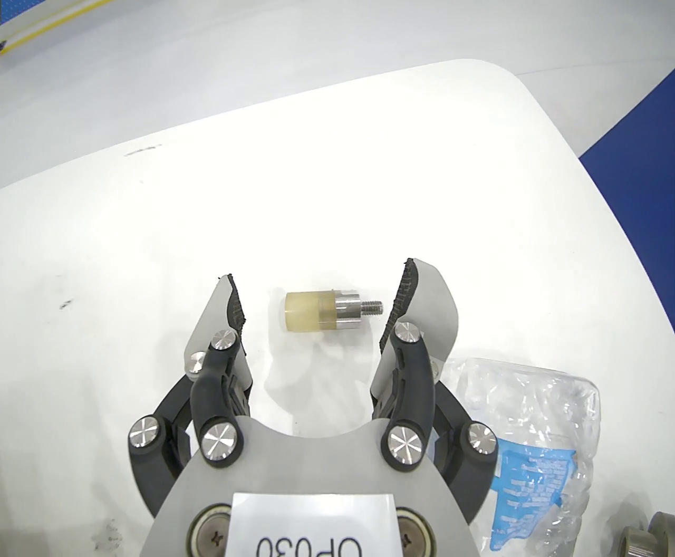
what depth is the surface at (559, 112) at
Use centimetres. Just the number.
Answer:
96.6
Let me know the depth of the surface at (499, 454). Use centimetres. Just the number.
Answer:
9.4
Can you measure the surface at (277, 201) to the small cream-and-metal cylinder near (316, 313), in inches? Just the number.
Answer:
3.9
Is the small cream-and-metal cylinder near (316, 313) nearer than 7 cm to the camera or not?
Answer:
Nope
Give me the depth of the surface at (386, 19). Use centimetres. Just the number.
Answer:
119.3
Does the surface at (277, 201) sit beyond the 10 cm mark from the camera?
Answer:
Yep
